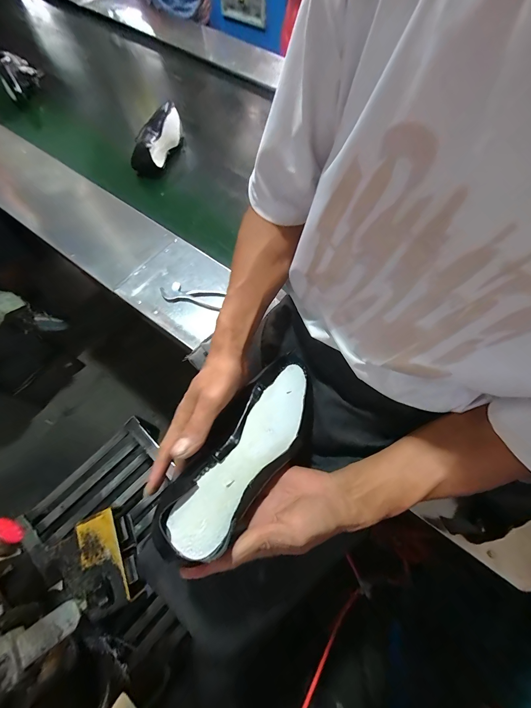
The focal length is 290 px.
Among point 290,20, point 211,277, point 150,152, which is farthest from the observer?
point 290,20

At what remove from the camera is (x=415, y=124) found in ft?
0.62

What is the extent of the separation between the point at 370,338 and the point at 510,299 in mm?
140

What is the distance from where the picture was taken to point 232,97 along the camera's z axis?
4.322 feet

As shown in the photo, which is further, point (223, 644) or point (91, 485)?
point (91, 485)

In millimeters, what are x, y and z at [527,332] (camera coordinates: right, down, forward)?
(191, -16, 210)

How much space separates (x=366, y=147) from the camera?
216mm

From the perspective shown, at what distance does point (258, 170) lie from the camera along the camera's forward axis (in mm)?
327

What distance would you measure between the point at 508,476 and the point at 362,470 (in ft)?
0.51

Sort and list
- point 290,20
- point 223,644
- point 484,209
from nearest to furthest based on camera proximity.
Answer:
point 484,209 → point 223,644 → point 290,20

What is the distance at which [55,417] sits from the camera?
125.0 cm

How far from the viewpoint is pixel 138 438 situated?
3.287 ft

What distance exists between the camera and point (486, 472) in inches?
12.71

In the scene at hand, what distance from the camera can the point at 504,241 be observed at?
0.621 feet

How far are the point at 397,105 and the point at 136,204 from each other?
0.93m

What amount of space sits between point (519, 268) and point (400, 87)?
140mm

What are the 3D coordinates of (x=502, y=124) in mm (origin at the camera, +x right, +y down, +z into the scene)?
(130, -126, 158)

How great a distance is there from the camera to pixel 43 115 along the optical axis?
1160 millimetres

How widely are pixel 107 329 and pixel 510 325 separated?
1.60 m

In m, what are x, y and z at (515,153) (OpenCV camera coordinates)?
(0.140, -0.112, 0.162)

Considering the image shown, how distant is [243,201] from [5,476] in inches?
54.65

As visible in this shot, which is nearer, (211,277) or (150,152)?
(211,277)

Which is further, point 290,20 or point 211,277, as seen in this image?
point 290,20
